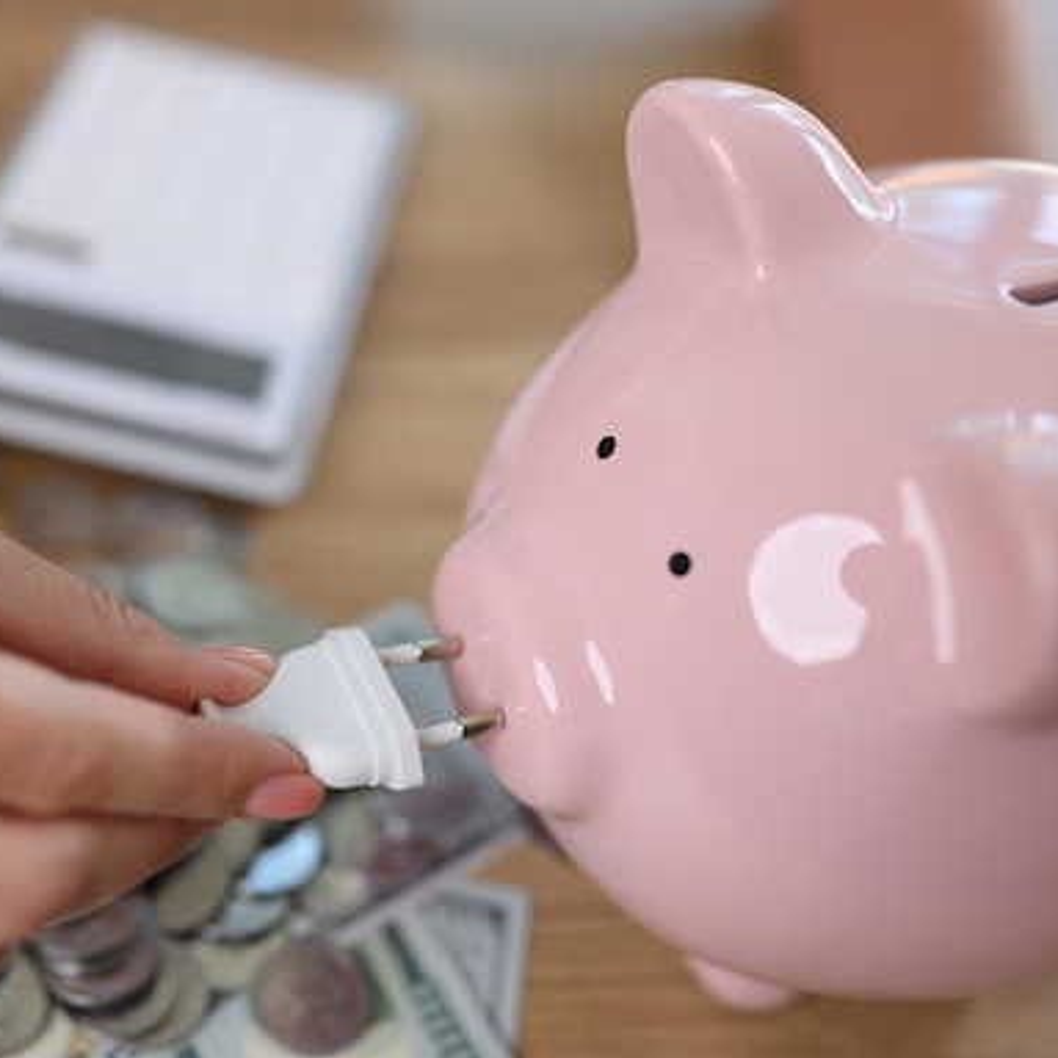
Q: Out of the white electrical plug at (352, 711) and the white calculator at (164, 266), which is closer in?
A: the white electrical plug
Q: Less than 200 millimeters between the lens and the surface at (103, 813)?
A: no
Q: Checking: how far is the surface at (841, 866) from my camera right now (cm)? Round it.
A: 44 centimeters
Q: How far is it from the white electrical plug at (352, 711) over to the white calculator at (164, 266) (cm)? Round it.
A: 22 centimeters
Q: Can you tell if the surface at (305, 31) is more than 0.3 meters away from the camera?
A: yes
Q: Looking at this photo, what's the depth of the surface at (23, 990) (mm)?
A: 526 millimeters
